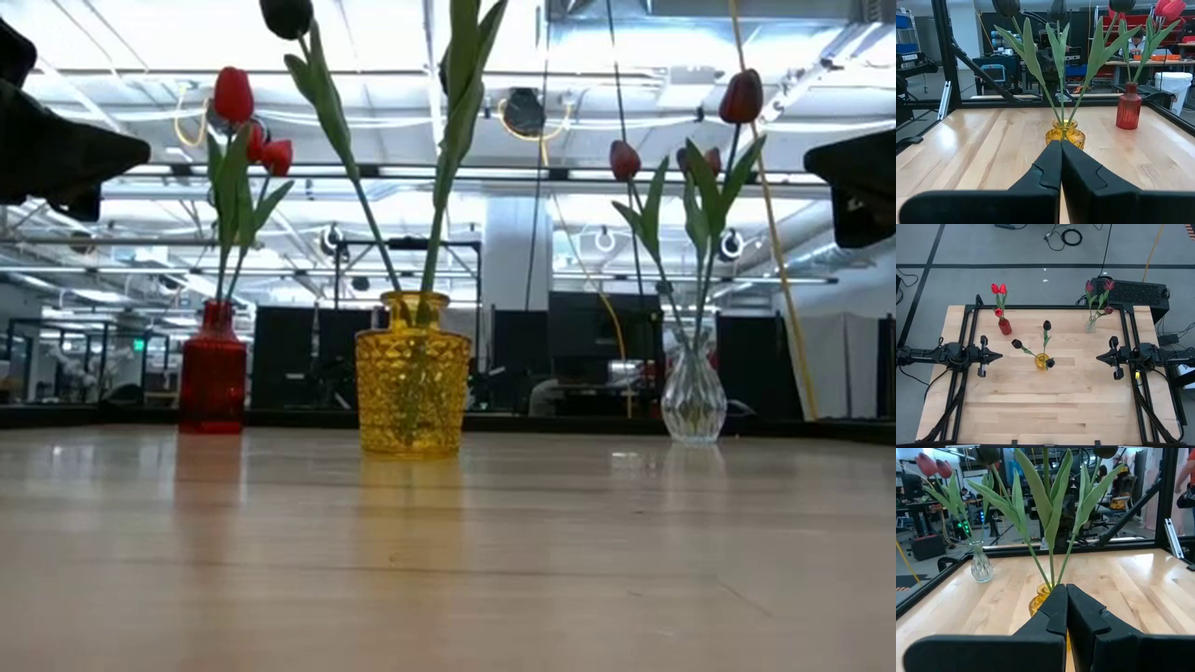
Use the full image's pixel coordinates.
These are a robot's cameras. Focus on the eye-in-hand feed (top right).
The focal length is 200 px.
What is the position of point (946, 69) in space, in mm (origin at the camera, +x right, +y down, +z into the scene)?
(-354, -150, 713)

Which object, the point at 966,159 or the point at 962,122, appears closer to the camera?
the point at 966,159

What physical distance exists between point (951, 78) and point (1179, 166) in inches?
28.52

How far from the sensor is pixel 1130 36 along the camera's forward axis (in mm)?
297

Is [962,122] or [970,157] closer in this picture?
[970,157]

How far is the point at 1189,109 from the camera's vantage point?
3071 millimetres

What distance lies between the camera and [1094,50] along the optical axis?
292mm

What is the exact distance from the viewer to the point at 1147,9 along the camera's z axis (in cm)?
397.8

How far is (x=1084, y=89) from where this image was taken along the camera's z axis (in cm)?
32.9

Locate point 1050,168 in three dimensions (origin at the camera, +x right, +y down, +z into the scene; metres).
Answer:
(0.002, 0.020, 0.072)

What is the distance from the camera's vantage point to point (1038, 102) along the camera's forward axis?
761mm

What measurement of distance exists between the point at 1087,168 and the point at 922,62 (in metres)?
0.79

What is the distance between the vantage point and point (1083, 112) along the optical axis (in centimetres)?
69.8

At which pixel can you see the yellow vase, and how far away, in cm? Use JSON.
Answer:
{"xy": [1064, 134], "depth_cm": 35.4}

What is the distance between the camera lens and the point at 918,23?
4014 millimetres

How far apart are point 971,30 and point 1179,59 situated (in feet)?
13.59

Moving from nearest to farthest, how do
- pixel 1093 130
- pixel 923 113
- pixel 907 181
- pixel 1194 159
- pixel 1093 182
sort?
pixel 1093 182 < pixel 907 181 < pixel 1194 159 < pixel 1093 130 < pixel 923 113

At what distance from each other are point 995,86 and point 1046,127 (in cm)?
28.1
